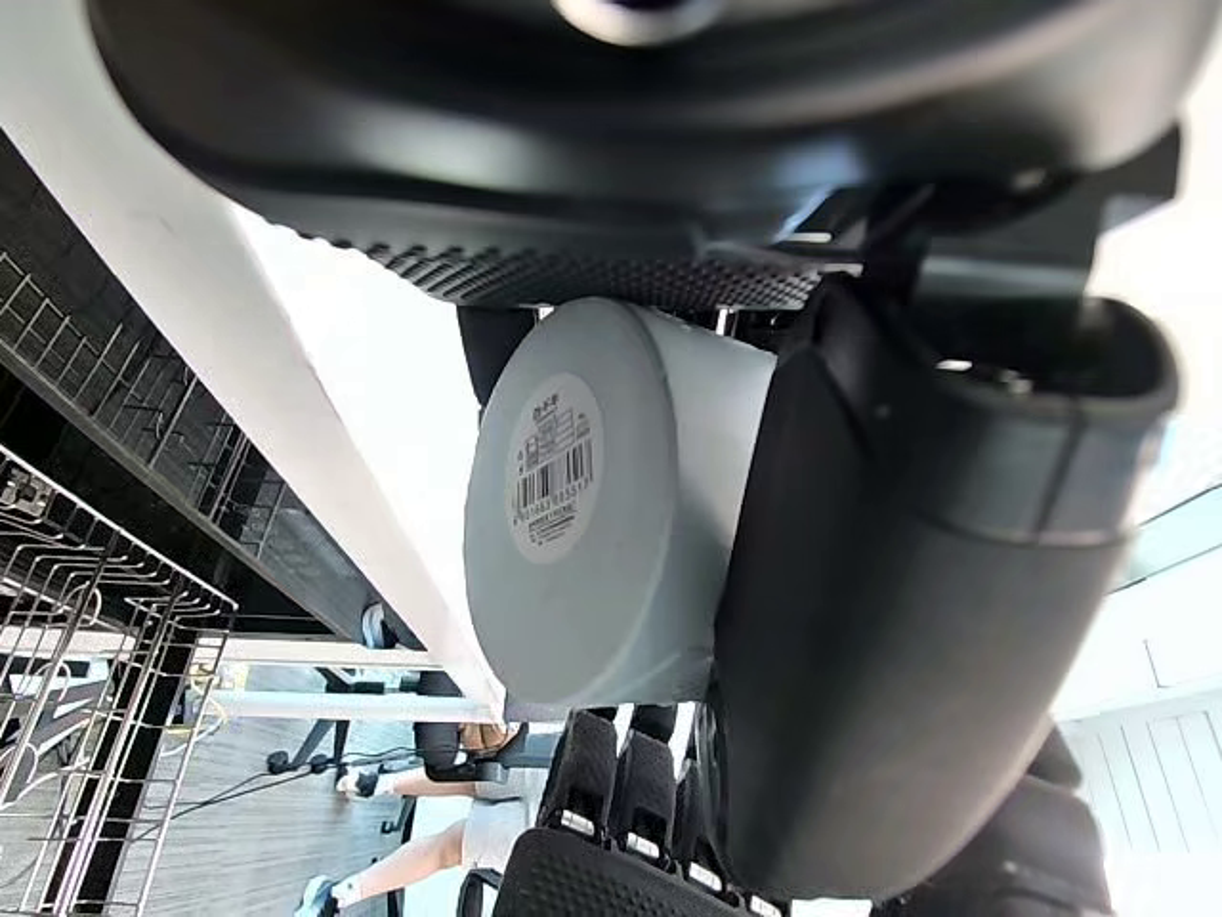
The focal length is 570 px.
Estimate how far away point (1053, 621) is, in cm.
4.7
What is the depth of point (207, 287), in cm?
14.8
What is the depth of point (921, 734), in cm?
5.4
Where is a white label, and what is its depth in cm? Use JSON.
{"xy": [554, 469], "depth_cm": 9.2}
